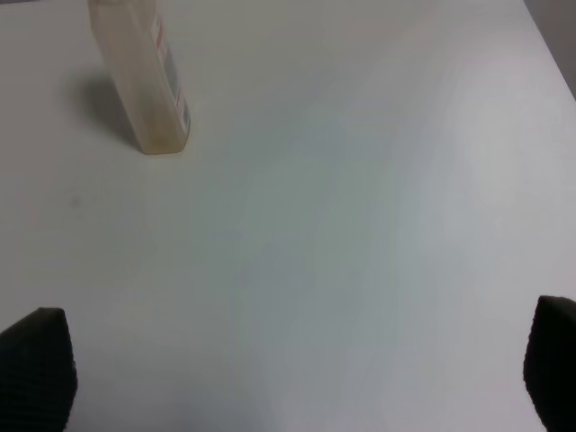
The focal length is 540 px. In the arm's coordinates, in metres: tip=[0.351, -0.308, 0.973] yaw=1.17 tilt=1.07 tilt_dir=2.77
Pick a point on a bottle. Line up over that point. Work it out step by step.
Bottle: pixel (145, 81)
Going straight down, the gripper lands: below the image
Gap right in the image ~ -0.125 m
Gap up in the image ~ 0.313 m
Image right, in the arm's axes = (cos(yaw), sin(yaw)) = (cos(1.17), sin(1.17)) = (0.390, 0.921)
Image up, in the arm's axes = (-sin(yaw), cos(yaw)) = (-0.921, 0.390)
Move = gap right * image right + gap up * image up = -0.125 * (0.390, 0.921) + 0.313 * (-0.921, 0.390) = (-0.337, 0.007) m
New position = tip + move = (0.351, -0.308) + (-0.337, 0.007) = (0.014, -0.301) m
Length of the move = sqrt((-0.337)**2 + 0.007**2) = 0.337 m
Lined up to begin with (within 0.02 m)? 0.337 >= 0.02, so no
